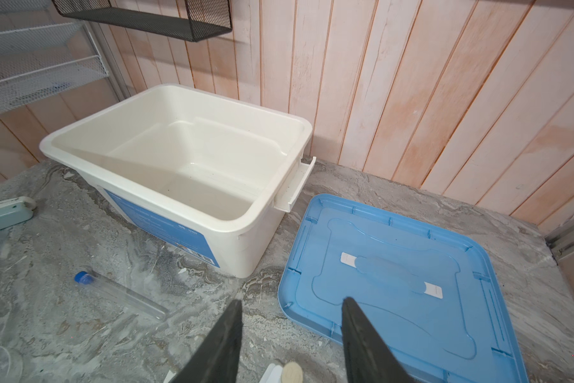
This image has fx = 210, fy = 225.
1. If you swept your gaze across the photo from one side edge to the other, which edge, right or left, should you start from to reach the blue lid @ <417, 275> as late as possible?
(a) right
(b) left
(b) left
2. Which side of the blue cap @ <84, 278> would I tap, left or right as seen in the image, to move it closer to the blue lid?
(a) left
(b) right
(a) left
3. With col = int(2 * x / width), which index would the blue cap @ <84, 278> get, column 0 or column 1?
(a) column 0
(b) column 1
(a) column 0
